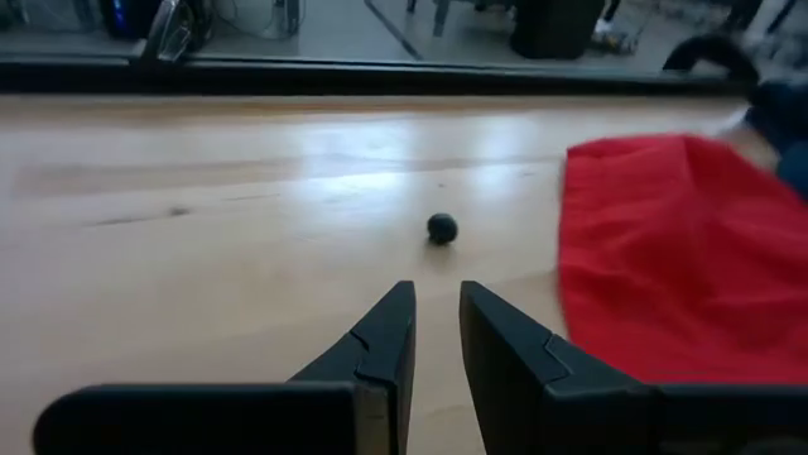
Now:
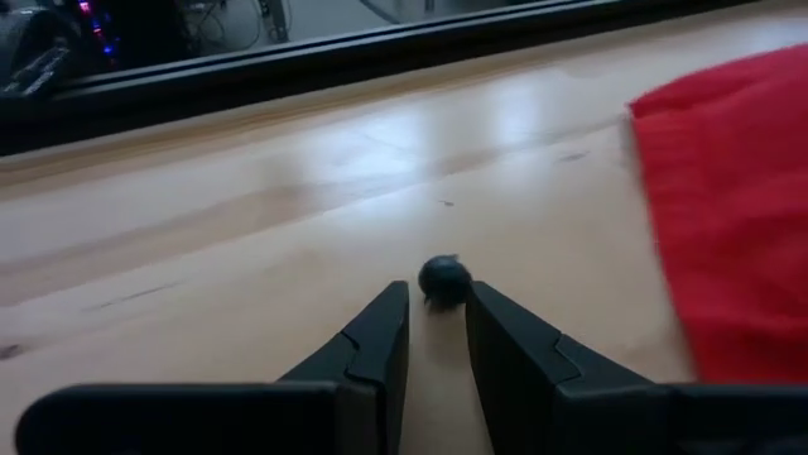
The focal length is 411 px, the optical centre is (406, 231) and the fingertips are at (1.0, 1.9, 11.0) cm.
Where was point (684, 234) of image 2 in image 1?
[576, 227]
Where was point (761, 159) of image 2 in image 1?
[627, 194]
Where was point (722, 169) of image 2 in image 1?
[606, 196]
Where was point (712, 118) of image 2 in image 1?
[610, 166]
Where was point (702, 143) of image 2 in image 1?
[601, 180]
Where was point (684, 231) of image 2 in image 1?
[577, 226]
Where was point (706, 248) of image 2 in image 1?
[584, 235]
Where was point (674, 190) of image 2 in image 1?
[577, 203]
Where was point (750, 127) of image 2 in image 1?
[626, 175]
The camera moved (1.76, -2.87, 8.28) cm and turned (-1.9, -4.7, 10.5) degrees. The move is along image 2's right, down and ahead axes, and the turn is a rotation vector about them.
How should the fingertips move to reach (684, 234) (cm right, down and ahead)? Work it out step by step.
Same point in image 1: (576, 227)
Lens distortion: small
Corrected for the turn = (576, 227) rotated by (1.9, 4.7, -10.5) degrees = (612, 178)
Shift in x = 612 - 684 = -72 px
Pixels from centre = 612 - 406 = 206 px
Depth = (focal length * move right - pixels from centre * move ahead) / shift = (411 * 1.76 - 206 * 8.28) / (-72) = (723.36 - 1705.68) / (-72) = -982.32 / (-72) = 13.6 cm
Right of the camera = (x - centre x) * depth / focal length = (684 - 406) * 13.6 / 411 = 9.2 cm
Down from the camera = (y - centre y) * depth / focal length = (234 - 231) * 13.6 / 411 = 0.1 cm
From the fingertips = (right, down, depth) - fingertips = (9.2, 0.1, 13.6) - (1.0, 1.9, 11.0) = (8.2, -1.8, 2.6) cm
Is that point where the fingertips would close? no
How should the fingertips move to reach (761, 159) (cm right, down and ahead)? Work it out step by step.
Same point in image 1: (627, 194)
Lens distortion: small
Corrected for the turn = (627, 194) rotated by (1.9, 4.7, -10.5) degrees = (661, 133)
Shift in x = 661 - 761 = -100 px
Pixels from centre = 661 - 406 = 255 px
Depth = (focal length * move right - pixels from centre * move ahead) / shift = (411 * 1.76 - 255 * 8.28) / (-100) = (723.36 - 2111.4) / (-100) = -1388.04 / (-100) = 13.9 cm
Right of the camera ~ 12.2 cm
Down from the camera ~ -2.4 cm
From the fingertips = (right, down, depth) - fingertips = (12.2, -2.4, 13.9) - (1.0, 1.9, 11.0) = (11.2, -4.3, 2.9) cm
Is that point where the fingertips would close? no
